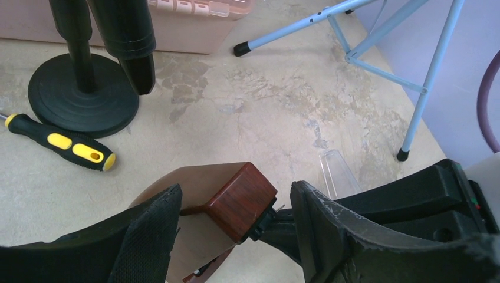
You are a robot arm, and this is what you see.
Question: If the camera may only move in a straight line, which of the yellow-and-black screwdriver near column 82, row 150 or the stand leg near column 417, row 116 is the shorter trip to bump?
[a] the stand leg [b] the yellow-and-black screwdriver
Answer: [b]

Question: To list the yellow-and-black screwdriver near column 82, row 150 ahead of the stand leg near column 417, row 116 when naming things across the image from one edge to the other, which edge, right or left, do you begin at?
[a] right [b] left
Answer: [b]

Question: A gripper sweeps horizontally across the image from the right edge to the left edge. Which does it pass first, the yellow-and-black screwdriver near column 82, row 150 or the stand leg near column 417, row 116?
[a] the yellow-and-black screwdriver [b] the stand leg
Answer: [b]

Question: If the stand leg near column 417, row 116 gets picked up only if it is not closer to the camera than the yellow-and-black screwdriver near column 82, row 150, does the stand leg near column 417, row 116 get picked up?
[a] yes [b] no
Answer: [a]

